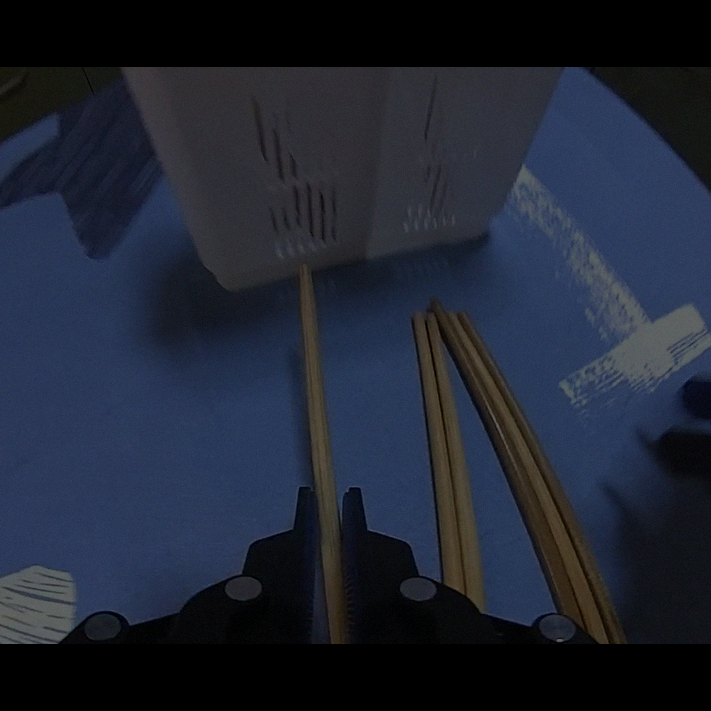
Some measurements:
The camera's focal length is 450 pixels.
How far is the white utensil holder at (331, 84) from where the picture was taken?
108mm
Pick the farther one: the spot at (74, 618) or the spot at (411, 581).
the spot at (74, 618)
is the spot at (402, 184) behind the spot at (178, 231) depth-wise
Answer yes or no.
no
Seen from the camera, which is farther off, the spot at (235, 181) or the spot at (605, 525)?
the spot at (605, 525)
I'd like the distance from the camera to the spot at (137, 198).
216mm
